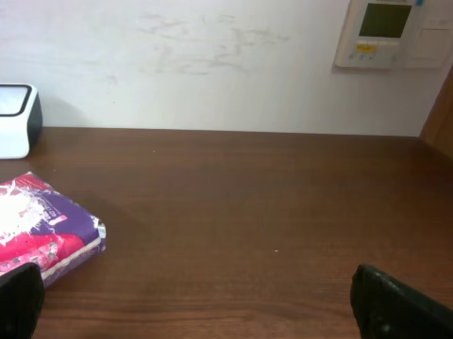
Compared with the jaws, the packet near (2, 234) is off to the left.
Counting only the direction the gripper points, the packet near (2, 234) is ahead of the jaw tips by 13.8 centimetres.
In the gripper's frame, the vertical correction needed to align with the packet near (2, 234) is 8.7 centimetres down.
